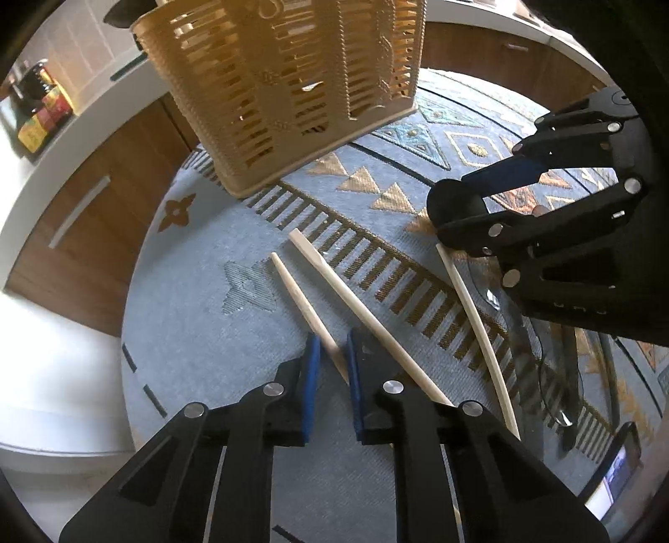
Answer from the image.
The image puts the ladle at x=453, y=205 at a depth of 13 cm.
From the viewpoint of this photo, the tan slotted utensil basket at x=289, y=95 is 12 cm away.
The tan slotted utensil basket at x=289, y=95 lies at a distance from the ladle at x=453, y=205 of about 11 cm.
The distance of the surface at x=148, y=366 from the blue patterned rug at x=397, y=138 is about 25 cm.
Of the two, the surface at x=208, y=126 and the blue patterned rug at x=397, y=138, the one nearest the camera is the surface at x=208, y=126.
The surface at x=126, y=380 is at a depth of 13 cm.
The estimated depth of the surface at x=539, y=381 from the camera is 11 cm.
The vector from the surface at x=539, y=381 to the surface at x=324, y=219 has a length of 17 cm.
